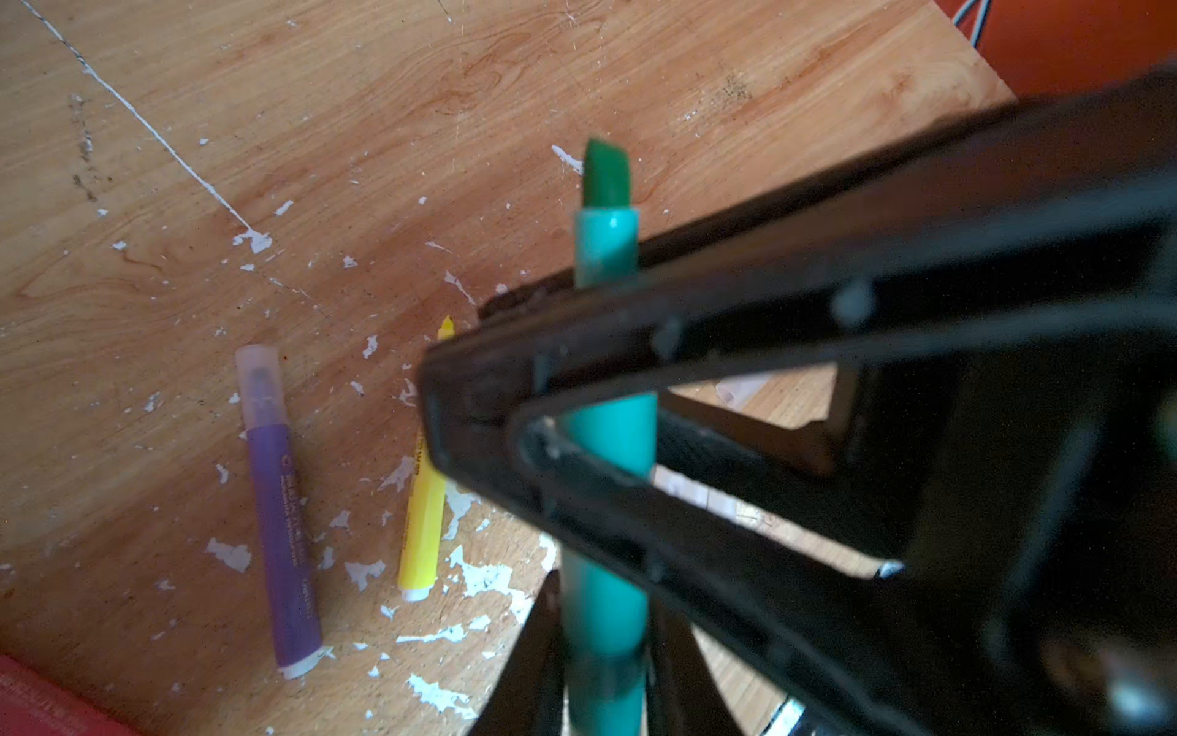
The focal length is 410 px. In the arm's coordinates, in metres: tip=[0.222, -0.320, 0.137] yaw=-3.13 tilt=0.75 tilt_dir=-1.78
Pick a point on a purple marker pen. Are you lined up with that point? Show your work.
Purple marker pen: pixel (296, 632)
Going straight down, the gripper lands at: (595, 593)
Error right in the image ≈ -0.103 m
Error up in the image ≈ -0.034 m
Image right, in the arm's axes = (cos(yaw), sin(yaw)) = (cos(-3.13), sin(-3.13)) = (-1.000, -0.012)
Image up, in the arm's axes = (-sin(yaw), cos(yaw)) = (0.012, -1.000)
Move = error right · image right + error up · image up = -0.103 · (-1.000, -0.012) + (-0.034) · (0.012, -1.000) = (0.103, 0.035) m
Target = tip + move = (0.222, -0.320) + (0.103, 0.035) = (0.325, -0.285) m
Distance to move = √(0.103² + 0.035²) = 0.109 m
Lined up (within 0.02 m)? 0.109 ≥ 0.02, so no
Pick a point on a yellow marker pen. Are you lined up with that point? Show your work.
Yellow marker pen: pixel (426, 502)
Going straight down, the gripper lands at: (595, 593)
Error right in the image ≈ -0.057 m
Error up in the image ≈ 0.014 m
Image right, in the arm's axes = (cos(yaw), sin(yaw)) = (cos(-3.13), sin(-3.13)) = (-1.000, -0.012)
Image up, in the arm's axes = (-sin(yaw), cos(yaw)) = (0.012, -1.000)
Move = error right · image right + error up · image up = -0.057 · (-1.000, -0.012) + 0.014 · (0.012, -1.000) = (0.057, -0.013) m
Target = tip + move = (0.222, -0.320) + (0.057, -0.013) = (0.279, -0.333) m
Distance to move = √(0.057² + (-0.013)²) = 0.058 m
Lined up (within 0.02 m)? 0.058 ≥ 0.02, so no
